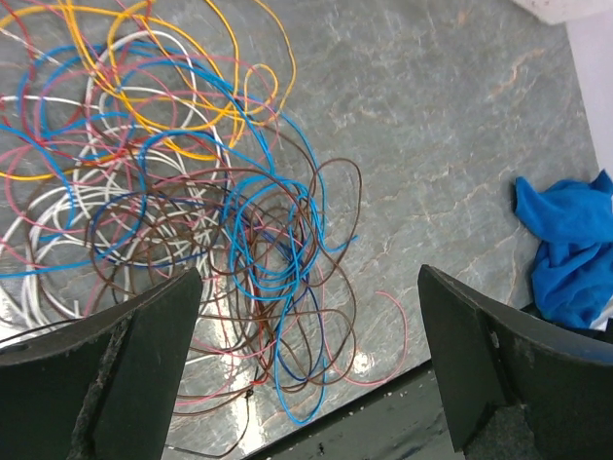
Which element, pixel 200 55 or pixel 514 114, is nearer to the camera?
pixel 200 55

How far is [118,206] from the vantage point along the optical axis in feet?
0.823

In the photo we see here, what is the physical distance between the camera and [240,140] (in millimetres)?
304

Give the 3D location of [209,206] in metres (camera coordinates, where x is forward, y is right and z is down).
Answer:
(0.278, -0.070, -0.017)

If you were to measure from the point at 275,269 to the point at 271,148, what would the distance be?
0.328ft

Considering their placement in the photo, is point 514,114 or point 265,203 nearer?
point 265,203

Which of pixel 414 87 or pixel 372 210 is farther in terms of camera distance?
pixel 414 87

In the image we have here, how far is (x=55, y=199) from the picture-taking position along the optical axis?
0.239 metres

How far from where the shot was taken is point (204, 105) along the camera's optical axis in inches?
11.27

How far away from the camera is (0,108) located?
0.232m

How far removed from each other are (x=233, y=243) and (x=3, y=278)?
0.134 metres

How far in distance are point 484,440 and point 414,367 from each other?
0.969 feet

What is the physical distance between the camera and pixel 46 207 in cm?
23.6

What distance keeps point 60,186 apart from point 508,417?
0.865ft

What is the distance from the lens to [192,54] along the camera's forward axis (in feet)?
0.964

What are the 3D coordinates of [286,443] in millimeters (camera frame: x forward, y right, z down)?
(297, -16, 168)

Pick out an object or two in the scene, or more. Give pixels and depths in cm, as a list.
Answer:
- bright blue cloth (570, 239): 47.3 cm

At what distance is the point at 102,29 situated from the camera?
26.4 cm
